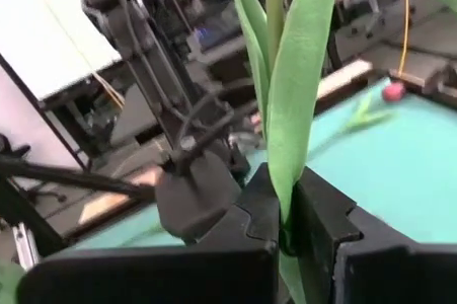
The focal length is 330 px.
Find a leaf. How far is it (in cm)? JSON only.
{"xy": [307, 26], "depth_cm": 9.0}
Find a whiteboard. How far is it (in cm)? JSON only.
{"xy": [9, 13], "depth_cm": 262.2}
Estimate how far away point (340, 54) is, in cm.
325.5
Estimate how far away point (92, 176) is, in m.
0.60
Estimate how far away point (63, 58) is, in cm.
282.5
